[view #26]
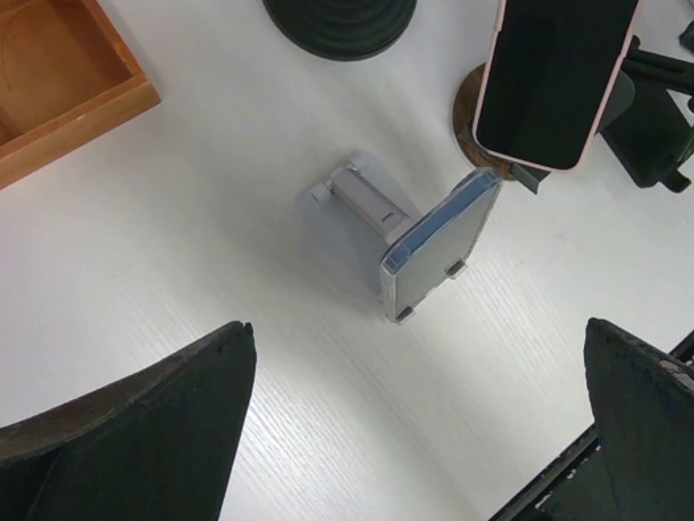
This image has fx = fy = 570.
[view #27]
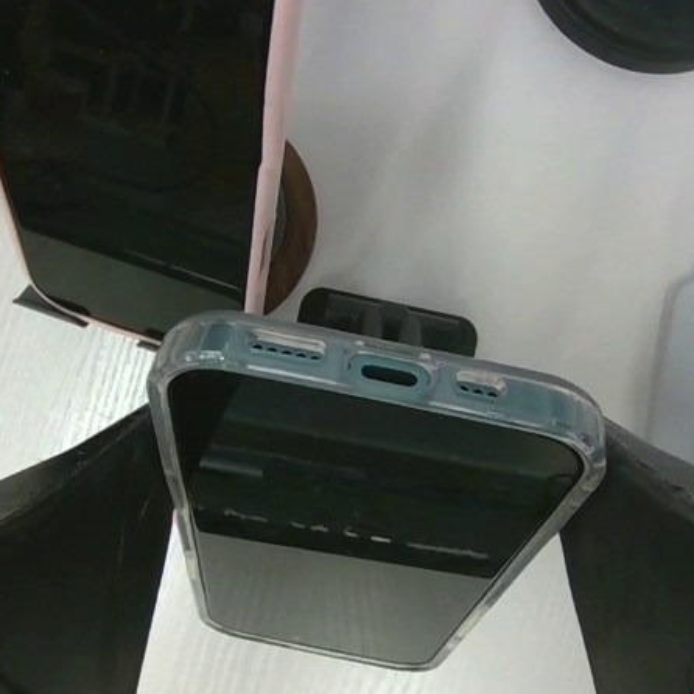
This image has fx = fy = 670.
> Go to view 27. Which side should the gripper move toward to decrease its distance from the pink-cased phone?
Left.
